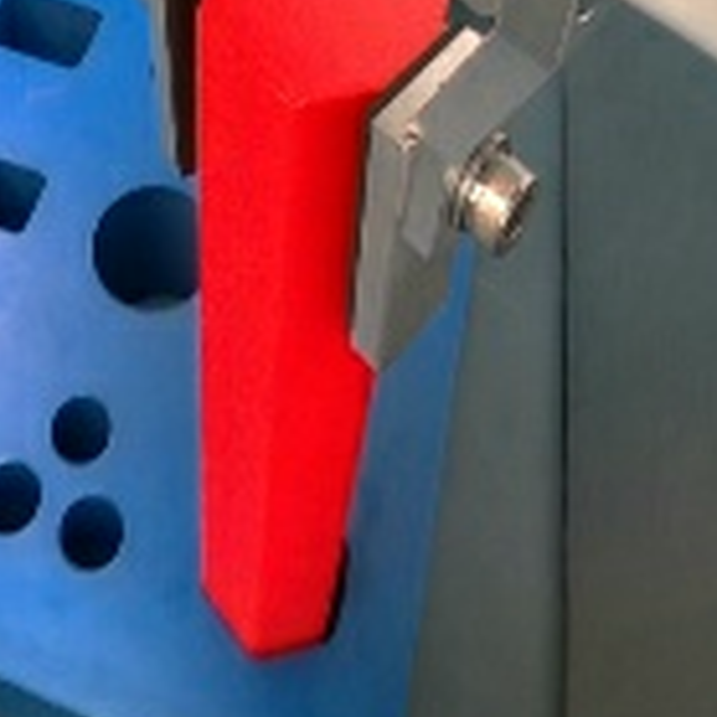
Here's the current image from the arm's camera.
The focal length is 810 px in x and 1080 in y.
Camera distance of the spot at (131, 404) (cm)? Answer in a sentence. Answer: The spot at (131, 404) has a depth from the camera of 24.7 centimetres.
What is the distance between the camera and the spot at (105, 471) (cm)? Answer in a sentence. Answer: The distance from the camera to the spot at (105, 471) is 23.6 centimetres.
Give me the depth of the spot at (559, 183). [cm] Answer in a sentence. Answer: The depth of the spot at (559, 183) is 38.7 centimetres.
